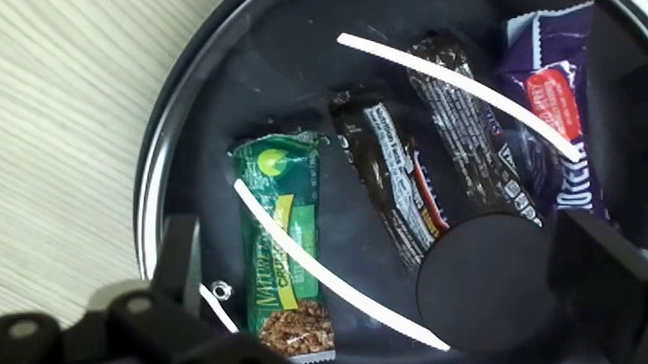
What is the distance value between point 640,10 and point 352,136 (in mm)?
138

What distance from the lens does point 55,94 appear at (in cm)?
31.9

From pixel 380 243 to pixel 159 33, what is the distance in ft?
0.551

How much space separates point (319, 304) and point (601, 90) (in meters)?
0.186

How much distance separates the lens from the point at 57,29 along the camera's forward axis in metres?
0.308

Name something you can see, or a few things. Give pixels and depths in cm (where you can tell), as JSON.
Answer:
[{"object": "green bar wrapper", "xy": [292, 242], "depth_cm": 33.9}, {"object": "brown wrapper", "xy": [390, 172], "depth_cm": 33.6}, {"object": "round black knob", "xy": [477, 284]}]

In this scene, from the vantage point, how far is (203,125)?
1.090ft

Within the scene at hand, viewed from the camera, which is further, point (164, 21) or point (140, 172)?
point (164, 21)

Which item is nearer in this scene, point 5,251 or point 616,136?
point 5,251

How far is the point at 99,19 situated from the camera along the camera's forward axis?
0.311m

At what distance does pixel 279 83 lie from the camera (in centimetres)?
33.5

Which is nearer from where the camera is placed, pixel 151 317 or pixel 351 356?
pixel 151 317

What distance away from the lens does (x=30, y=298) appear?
1.157ft

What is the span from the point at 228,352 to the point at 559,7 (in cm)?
28.4

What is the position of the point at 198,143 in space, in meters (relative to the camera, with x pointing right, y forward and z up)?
(-0.066, 0.334, 0.020)

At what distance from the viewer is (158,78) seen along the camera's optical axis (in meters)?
0.326

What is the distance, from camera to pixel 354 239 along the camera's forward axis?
372 millimetres

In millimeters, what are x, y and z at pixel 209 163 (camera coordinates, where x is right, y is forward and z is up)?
(-61, 341, 10)
